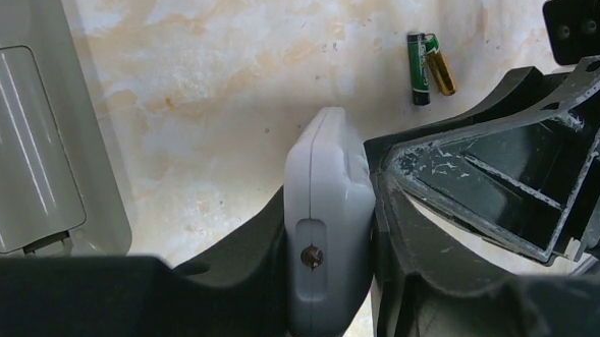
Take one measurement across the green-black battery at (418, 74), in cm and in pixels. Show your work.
True span ≈ 4.3 cm
Opposite edges: (415, 33), (421, 105)
Span in pixels = √((421 − 415)² + (105 − 33)²) = 72 px
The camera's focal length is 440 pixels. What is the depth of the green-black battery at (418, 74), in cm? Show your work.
Depth = focal length × true span / span in pixels = 440 × 4.3 / 72 = 26.3 cm
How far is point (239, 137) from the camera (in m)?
0.195
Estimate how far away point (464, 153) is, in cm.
19.1
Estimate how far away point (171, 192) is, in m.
0.178
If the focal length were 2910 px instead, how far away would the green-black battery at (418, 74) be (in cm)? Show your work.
Depth = focal length × true span / span in pixels = 2910 × 4.3 / 72 = 173.8 cm
